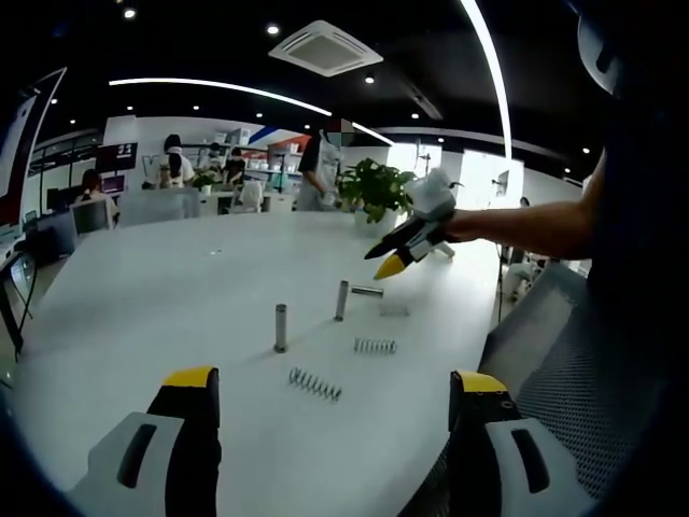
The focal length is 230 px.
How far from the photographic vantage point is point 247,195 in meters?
2.654

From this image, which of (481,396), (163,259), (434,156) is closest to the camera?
(481,396)

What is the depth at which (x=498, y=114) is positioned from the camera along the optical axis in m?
2.865

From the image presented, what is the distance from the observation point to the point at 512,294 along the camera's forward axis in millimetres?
2580

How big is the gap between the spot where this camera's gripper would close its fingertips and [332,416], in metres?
0.091

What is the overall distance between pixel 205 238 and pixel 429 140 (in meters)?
6.061

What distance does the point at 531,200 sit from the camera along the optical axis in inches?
141.36

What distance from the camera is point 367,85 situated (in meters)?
3.268

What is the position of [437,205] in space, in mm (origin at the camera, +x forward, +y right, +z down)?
(321, 149, -95)

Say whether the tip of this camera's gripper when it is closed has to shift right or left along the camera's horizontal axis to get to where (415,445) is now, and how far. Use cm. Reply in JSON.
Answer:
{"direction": "right", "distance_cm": 5.9}

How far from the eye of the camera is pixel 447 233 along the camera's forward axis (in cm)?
33.5

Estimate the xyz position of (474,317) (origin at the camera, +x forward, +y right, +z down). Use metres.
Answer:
(0.370, 0.251, 0.095)

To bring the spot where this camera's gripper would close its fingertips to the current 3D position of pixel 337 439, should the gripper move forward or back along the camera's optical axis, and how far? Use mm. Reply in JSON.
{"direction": "forward", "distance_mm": 30}

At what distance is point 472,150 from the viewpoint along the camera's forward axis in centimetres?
431.5

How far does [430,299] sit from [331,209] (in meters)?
1.304

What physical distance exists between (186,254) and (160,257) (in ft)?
0.238

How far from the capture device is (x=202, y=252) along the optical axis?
509 mm

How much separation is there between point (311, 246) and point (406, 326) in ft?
1.434

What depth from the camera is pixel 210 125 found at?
13.258 feet

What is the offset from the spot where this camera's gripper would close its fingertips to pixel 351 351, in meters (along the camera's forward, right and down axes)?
(0.145, 0.009, 0.044)

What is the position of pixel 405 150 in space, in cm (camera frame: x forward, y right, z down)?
(538.9, 173.1, -312.6)

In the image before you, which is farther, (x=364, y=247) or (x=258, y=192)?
(x=258, y=192)

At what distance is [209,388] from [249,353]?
166 millimetres

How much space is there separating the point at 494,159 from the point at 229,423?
233.47 inches

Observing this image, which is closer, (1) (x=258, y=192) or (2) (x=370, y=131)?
(1) (x=258, y=192)

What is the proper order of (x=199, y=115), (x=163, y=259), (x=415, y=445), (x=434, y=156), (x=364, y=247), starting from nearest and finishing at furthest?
1. (x=415, y=445)
2. (x=163, y=259)
3. (x=364, y=247)
4. (x=199, y=115)
5. (x=434, y=156)

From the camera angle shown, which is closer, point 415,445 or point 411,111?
point 415,445
